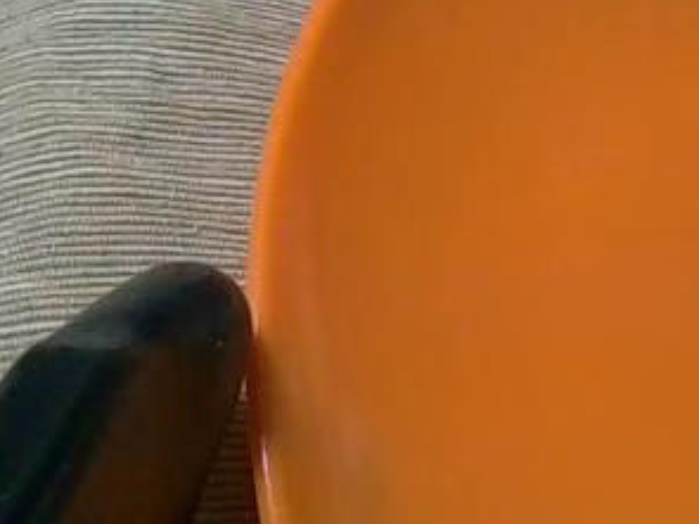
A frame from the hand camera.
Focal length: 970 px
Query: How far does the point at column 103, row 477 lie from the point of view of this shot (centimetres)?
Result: 7.1 centimetres from the camera.
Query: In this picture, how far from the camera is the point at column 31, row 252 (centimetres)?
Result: Roughly 11.8 centimetres from the viewpoint.
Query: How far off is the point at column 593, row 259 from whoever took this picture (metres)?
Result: 0.139 metres from the camera.
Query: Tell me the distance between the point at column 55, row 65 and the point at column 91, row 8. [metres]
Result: They're about 0.011 metres apart.
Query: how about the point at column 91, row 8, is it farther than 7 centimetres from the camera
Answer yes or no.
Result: yes
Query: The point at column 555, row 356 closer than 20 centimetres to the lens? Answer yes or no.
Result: yes
